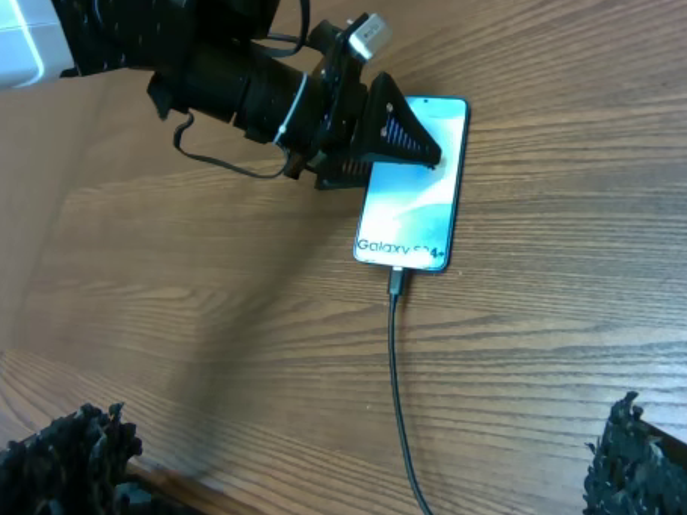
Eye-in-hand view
**Question:** Camera-to-pixel (198, 283) range? (in millimetres)
**Answer:** Estimated at 569 mm.

**Question:** Where along the depth axis is pixel (542, 252), counting from the camera? (in millimetres)
**Answer:** It's roughly 339 mm from the lens.

**Question:** Along the viewing direction, how far away is pixel (281, 269)? (in millimetres)
**Answer:** It's roughly 493 mm from the lens.

